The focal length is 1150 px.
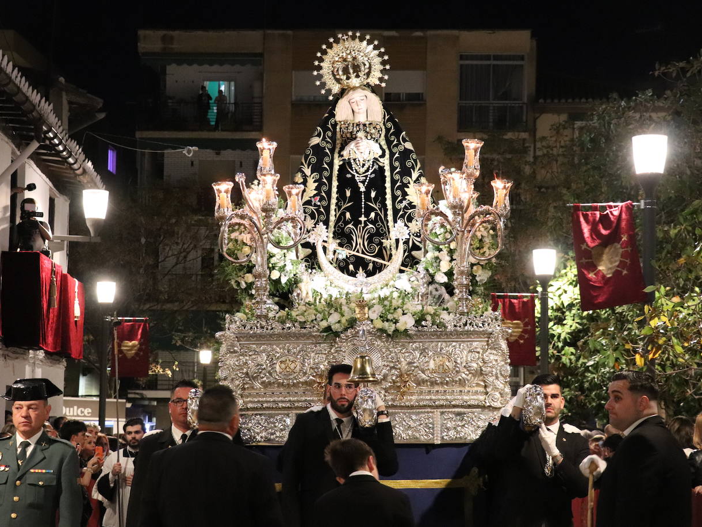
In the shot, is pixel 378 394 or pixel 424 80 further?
pixel 424 80

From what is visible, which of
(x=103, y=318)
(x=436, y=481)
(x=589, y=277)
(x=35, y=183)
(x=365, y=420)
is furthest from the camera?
(x=35, y=183)

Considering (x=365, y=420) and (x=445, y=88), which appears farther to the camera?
(x=445, y=88)

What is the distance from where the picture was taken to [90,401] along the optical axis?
34.0 m

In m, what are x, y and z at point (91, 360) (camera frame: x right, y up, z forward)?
(-7.13, -2.66, 31.49)

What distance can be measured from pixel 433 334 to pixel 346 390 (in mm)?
2428

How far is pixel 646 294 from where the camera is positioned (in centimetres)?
1149

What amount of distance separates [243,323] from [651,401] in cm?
476

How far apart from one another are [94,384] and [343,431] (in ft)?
105

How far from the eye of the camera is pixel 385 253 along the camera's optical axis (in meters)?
11.6

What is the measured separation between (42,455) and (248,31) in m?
28.0

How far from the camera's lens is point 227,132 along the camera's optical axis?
3439 centimetres

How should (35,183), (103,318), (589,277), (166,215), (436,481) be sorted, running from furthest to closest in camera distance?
(166,215)
(35,183)
(103,318)
(589,277)
(436,481)

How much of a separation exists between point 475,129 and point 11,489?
27.4m

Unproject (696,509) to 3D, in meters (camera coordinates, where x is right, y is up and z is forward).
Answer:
(2.69, -1.91, 9.00)

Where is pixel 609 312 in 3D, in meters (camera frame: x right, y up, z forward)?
(3.92, -0.74, 17.55)

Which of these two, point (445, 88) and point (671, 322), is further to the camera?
point (445, 88)

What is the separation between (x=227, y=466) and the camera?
217 inches

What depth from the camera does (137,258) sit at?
30.1 m

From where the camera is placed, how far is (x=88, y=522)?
10298 millimetres

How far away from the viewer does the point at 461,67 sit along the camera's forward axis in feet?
111

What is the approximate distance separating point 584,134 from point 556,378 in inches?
526

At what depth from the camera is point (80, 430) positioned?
433 inches
